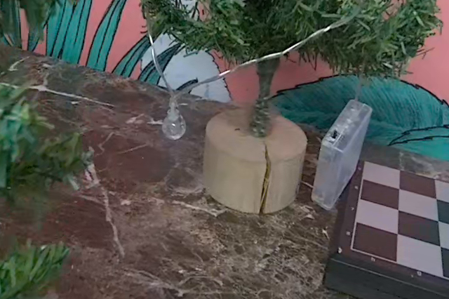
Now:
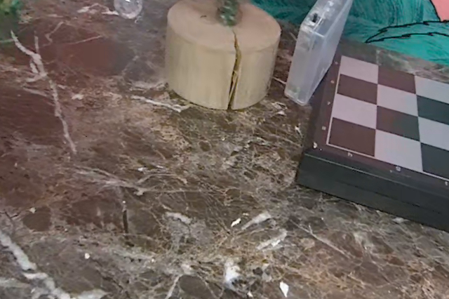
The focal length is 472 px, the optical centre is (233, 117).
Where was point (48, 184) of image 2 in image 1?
[100, 285]
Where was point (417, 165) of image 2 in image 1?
[438, 270]
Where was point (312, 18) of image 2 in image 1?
[332, 134]
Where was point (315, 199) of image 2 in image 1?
out of view
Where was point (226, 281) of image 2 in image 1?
out of view
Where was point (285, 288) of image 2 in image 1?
out of view
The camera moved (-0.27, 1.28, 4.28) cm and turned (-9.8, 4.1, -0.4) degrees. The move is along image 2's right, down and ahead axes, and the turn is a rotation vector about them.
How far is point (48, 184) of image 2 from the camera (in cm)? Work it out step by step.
In image 1: (100, 285)
Lens distortion: small, but non-square pixels can throw off triangulation
Estimated depth ~ 29.4 cm
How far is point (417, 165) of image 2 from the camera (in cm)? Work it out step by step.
In image 1: (438, 270)
Lens distortion: small, but non-square pixels can throw off triangulation
Estimated depth ~ 31.4 cm
